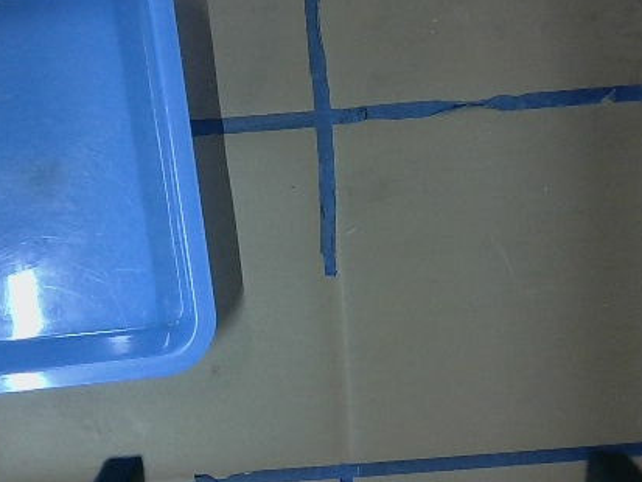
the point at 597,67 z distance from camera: 0.45 m
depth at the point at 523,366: 0.49 m
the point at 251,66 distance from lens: 0.44 m
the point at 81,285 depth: 0.47 m
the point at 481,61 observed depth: 0.44 m
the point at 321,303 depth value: 0.48 m
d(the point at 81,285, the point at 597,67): 0.36 m
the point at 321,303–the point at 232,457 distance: 0.12 m
